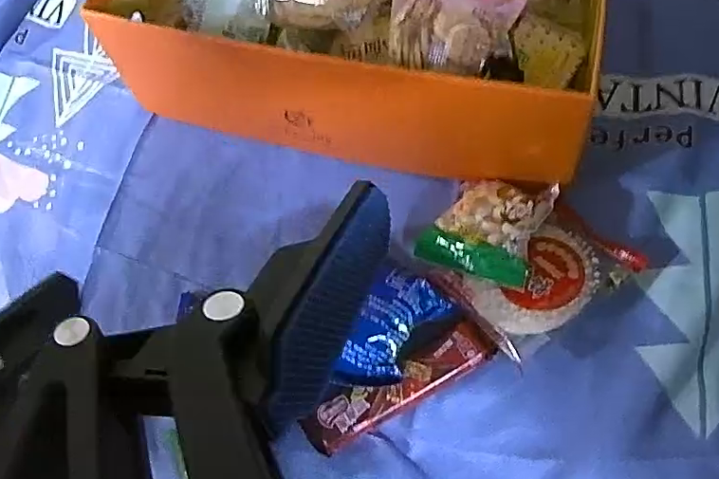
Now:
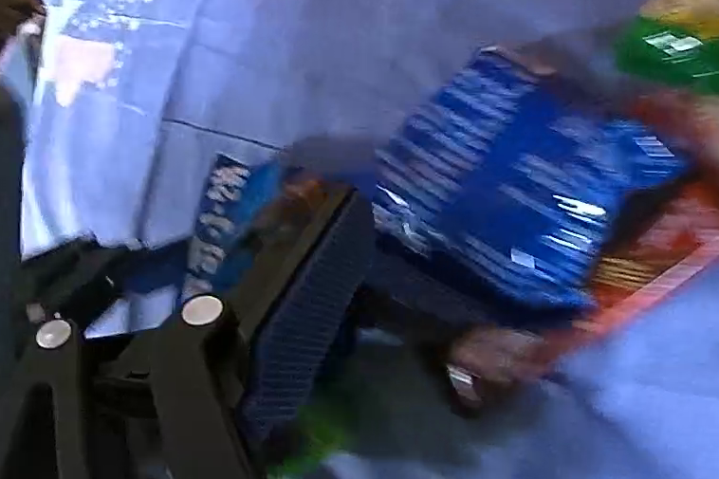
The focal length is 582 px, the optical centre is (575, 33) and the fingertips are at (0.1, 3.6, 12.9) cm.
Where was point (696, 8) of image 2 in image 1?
[466, 223]
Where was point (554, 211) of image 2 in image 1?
[382, 327]
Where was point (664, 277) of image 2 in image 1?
[444, 377]
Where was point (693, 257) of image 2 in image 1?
[462, 367]
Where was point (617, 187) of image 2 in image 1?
[420, 318]
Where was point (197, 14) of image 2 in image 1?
[126, 173]
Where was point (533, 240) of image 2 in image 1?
[370, 341]
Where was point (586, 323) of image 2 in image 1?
[398, 400]
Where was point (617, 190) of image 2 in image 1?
[420, 320]
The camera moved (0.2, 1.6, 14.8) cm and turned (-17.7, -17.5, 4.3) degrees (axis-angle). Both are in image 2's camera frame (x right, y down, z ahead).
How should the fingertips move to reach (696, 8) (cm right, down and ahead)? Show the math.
In image 1: (466, 223)
Lens distortion: too large to triangulate
Depth: about 19.6 cm
Right of the camera = (x - centre x) * depth / focal length = (696 - 575) * 19.6 / 582 = 4.1 cm
Down from the camera = (y - centre y) * depth / focal length = (8 - 33) * 19.6 / 582 = -0.8 cm
From the fingertips = (right, down, depth) - fingertips = (4.1, -0.8, 19.6) - (0.1, 3.6, 12.9) = (4.0, -4.4, 6.7) cm
Between the fingers? no
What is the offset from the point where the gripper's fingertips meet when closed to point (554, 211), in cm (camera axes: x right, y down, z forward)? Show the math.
In image 1: (382, 327)
Lens distortion: too large to triangulate
Depth: about 15.7 cm
Right of the camera: about -0.6 cm
Down from the camera: about 5.0 cm
From the fingertips = (right, down, depth) - fingertips = (-0.6, 5.0, 15.7) - (0.1, 3.6, 12.9) = (-0.7, 1.4, 2.8) cm
Between the fingers? no
